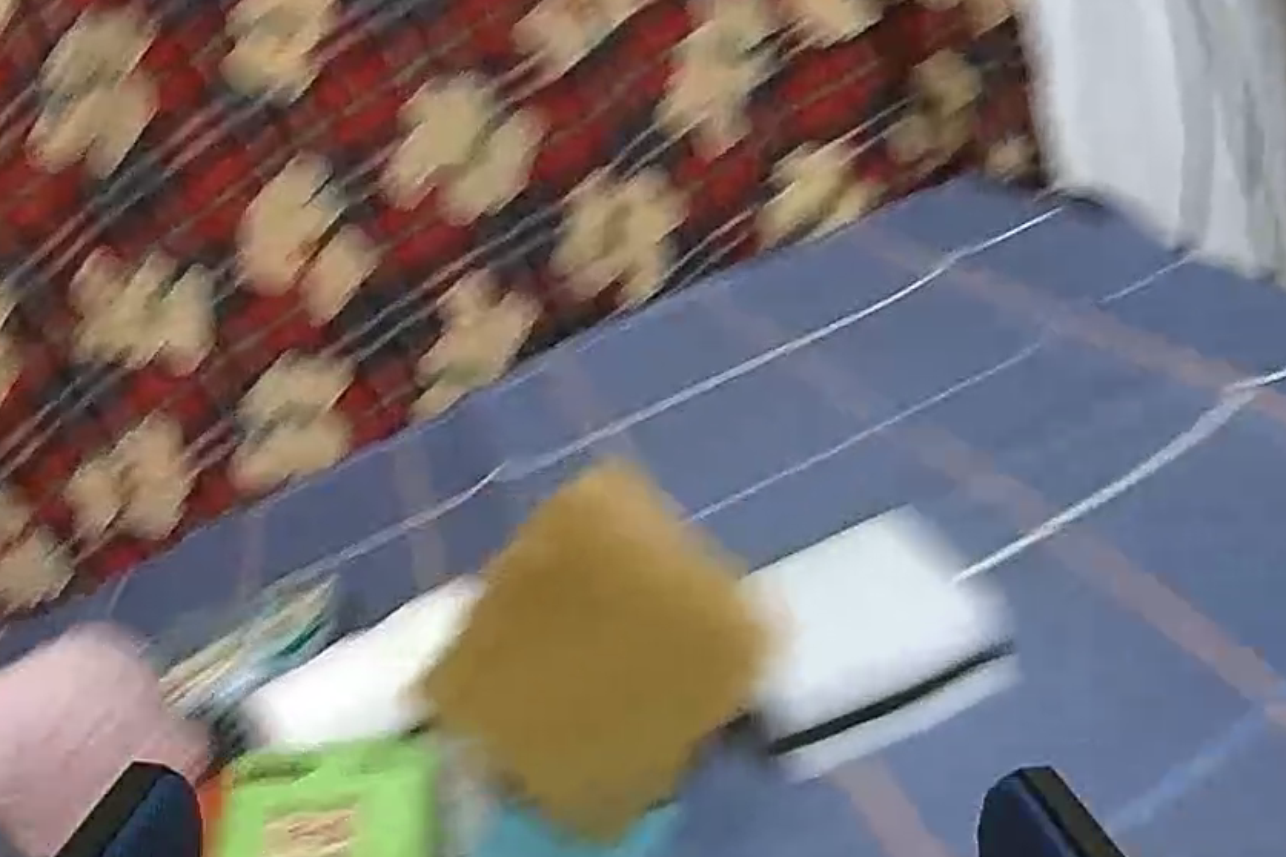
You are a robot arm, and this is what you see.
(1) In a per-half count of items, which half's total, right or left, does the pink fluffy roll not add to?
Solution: right
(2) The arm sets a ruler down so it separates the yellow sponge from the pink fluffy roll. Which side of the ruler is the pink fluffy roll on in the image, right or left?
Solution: left
